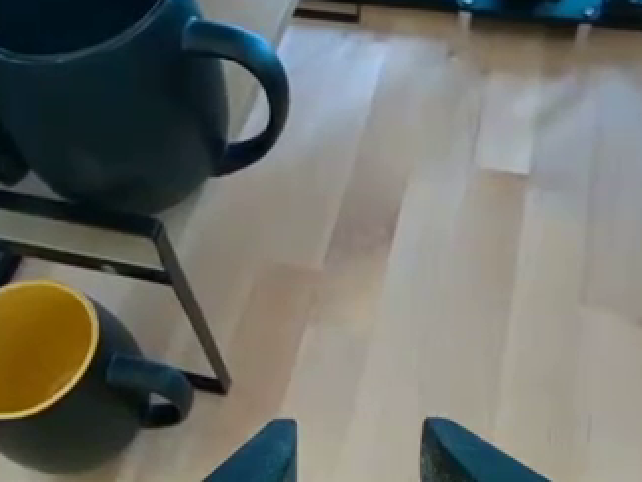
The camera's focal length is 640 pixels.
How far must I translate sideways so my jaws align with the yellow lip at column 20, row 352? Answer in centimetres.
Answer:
18 to the left
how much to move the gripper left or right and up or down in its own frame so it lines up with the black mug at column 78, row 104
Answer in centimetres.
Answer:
10 to the left; 5 up
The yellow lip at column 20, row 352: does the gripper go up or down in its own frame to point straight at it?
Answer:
down
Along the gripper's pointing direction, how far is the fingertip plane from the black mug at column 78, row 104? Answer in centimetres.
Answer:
17
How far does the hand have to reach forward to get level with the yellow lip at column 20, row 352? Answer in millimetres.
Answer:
266
